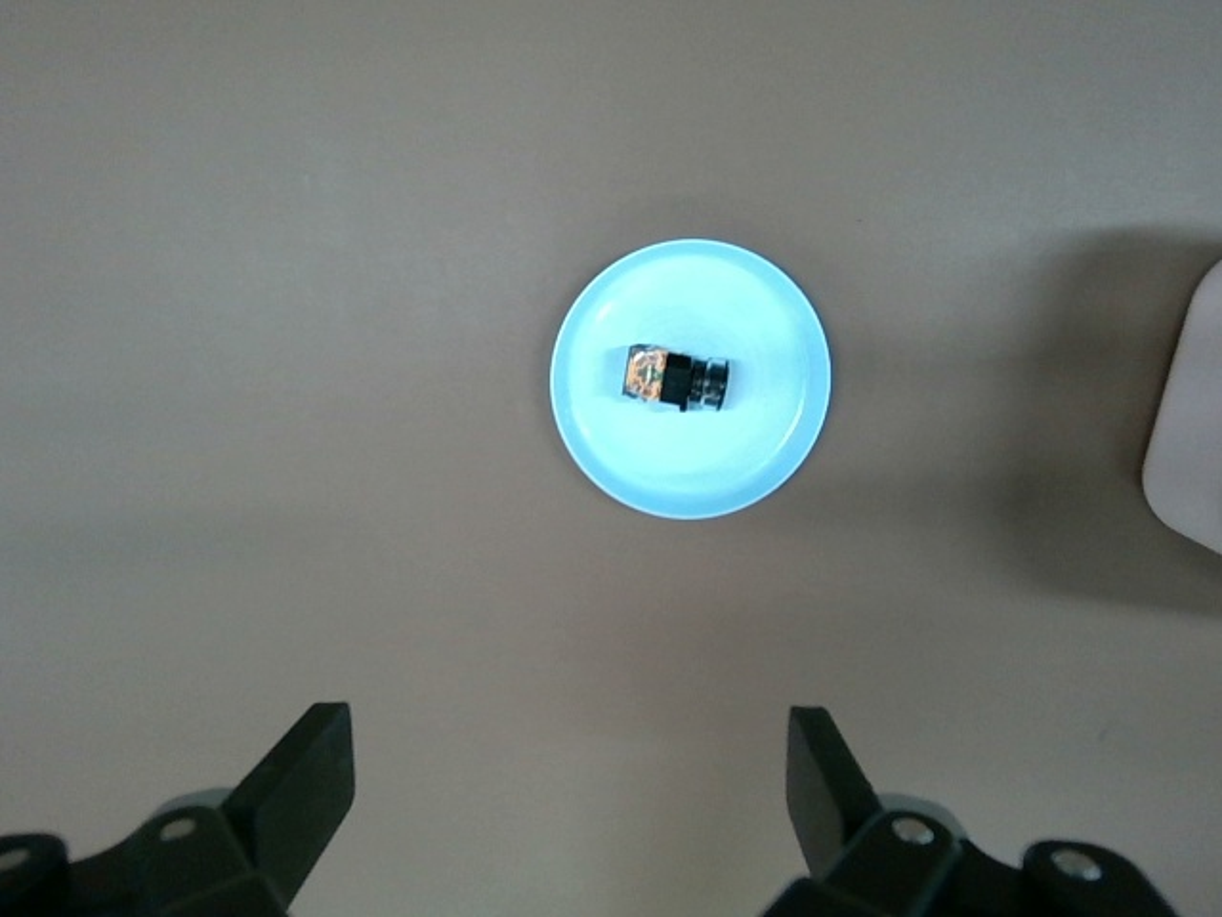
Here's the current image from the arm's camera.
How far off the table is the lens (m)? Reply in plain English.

It's 0.514 meters up.

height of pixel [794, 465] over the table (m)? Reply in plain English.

It's 0.015 meters up.

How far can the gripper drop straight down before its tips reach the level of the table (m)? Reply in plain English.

I'd estimate 0.366 meters.

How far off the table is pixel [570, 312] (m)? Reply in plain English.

Its height is 0.018 meters.

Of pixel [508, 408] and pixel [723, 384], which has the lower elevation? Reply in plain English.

Pixel [508, 408] is lower.

